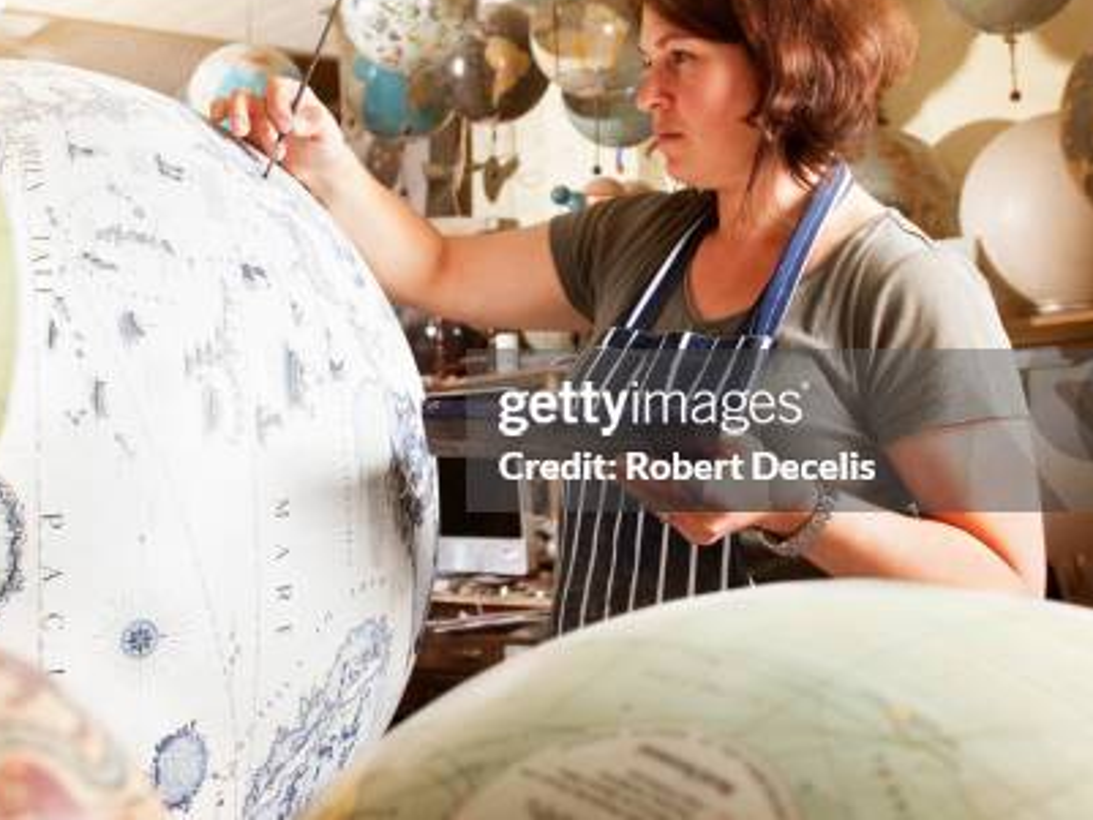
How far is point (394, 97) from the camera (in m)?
4.56
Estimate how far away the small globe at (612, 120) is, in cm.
449.6
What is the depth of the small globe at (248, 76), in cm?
464.1
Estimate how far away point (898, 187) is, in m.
4.28
